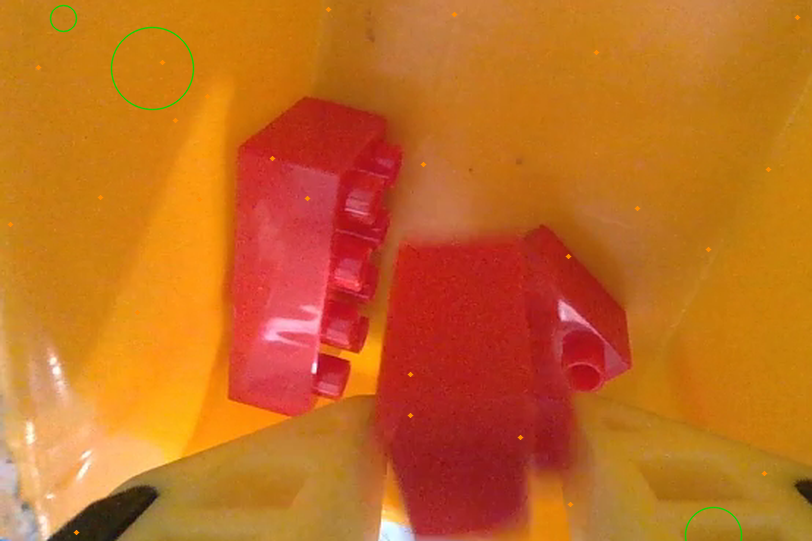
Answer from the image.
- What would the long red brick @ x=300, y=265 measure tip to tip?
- I'd guess 69 millimeters.
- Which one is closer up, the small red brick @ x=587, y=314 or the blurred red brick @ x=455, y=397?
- The blurred red brick is nearer.
